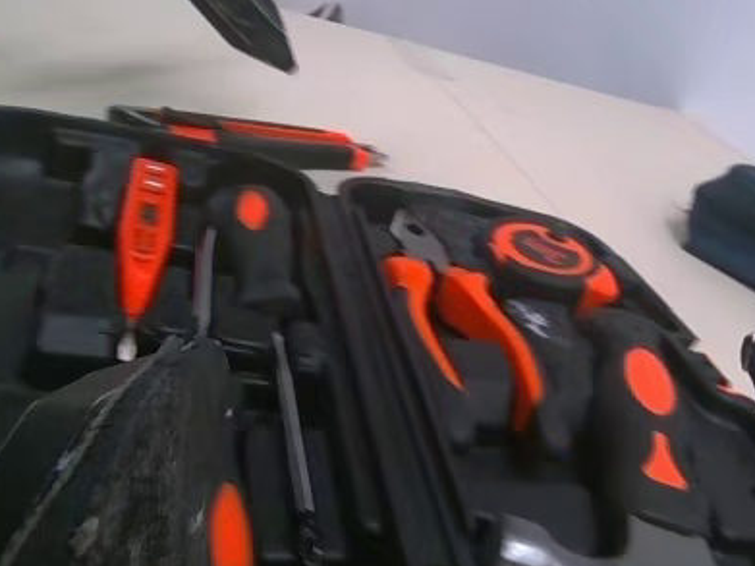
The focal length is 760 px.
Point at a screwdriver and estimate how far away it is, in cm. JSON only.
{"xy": [149, 209], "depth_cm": 27.1}
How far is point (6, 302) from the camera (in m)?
0.224
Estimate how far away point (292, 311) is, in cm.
24.8
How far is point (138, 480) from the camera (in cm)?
6.9
